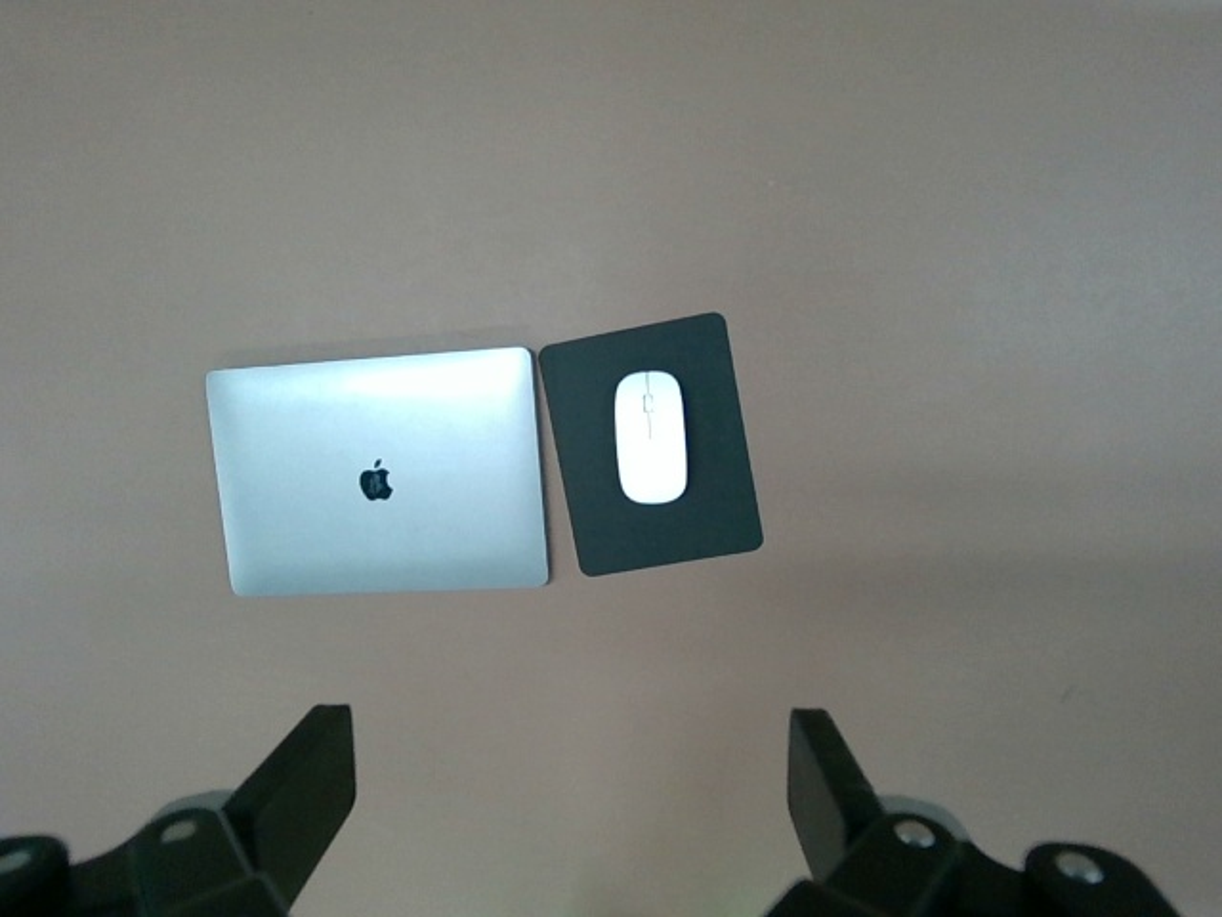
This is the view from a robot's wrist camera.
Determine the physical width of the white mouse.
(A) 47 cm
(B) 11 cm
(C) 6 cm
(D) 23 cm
(C) 6 cm
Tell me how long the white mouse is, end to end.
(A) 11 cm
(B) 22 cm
(A) 11 cm
